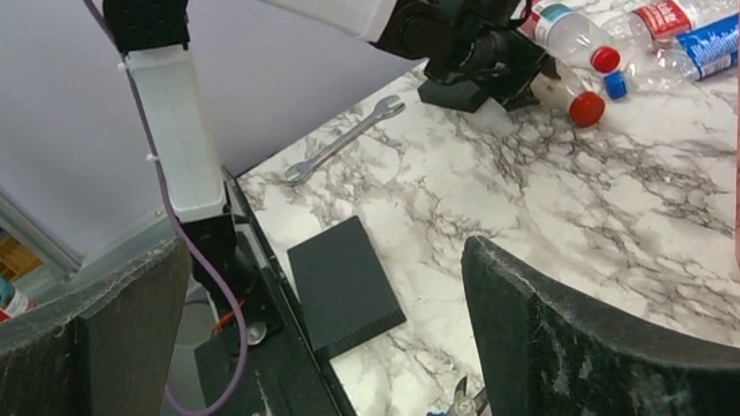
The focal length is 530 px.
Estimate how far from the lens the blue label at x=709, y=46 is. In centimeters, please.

Roughly 60.8 centimeters from the viewpoint.

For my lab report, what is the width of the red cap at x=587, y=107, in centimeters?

Somewhere near 4.1 centimeters.

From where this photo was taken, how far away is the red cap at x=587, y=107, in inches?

Roughly 24.9 inches.

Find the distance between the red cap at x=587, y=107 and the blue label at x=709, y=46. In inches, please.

Roughly 6.0 inches in a straight line.

